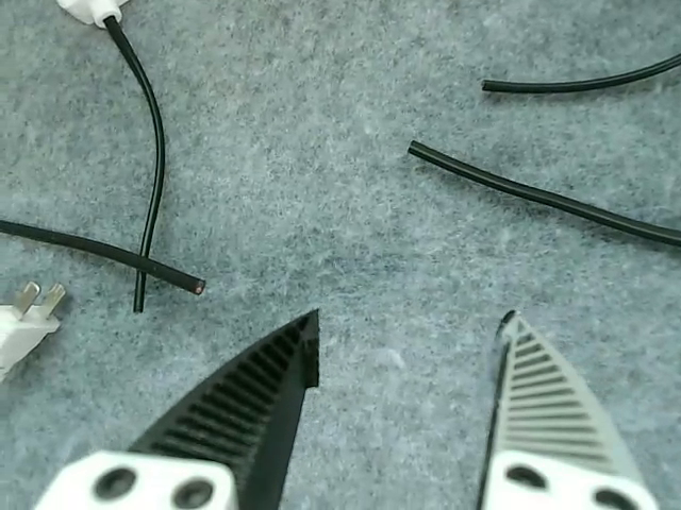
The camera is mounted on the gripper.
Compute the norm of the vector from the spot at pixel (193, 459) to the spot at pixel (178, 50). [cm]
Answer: 17.1
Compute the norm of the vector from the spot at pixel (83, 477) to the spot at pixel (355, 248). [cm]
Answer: 11.7
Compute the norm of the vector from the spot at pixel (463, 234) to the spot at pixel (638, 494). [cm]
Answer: 10.4
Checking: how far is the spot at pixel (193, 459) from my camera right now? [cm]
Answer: 7.9
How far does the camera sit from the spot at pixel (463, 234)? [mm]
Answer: 166
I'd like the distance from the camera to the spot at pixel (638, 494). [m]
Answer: 0.071
